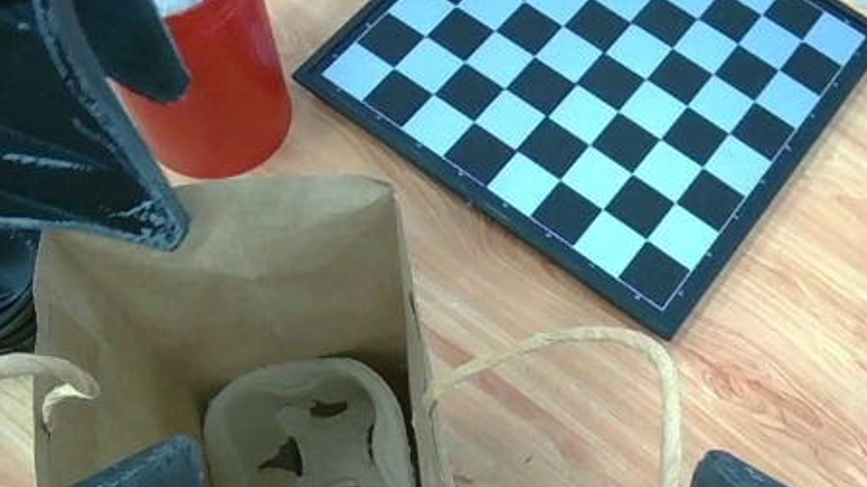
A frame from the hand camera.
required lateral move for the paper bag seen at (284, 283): left
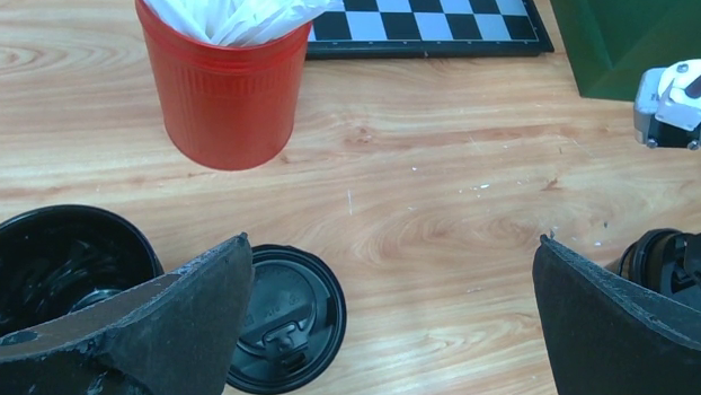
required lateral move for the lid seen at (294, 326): left
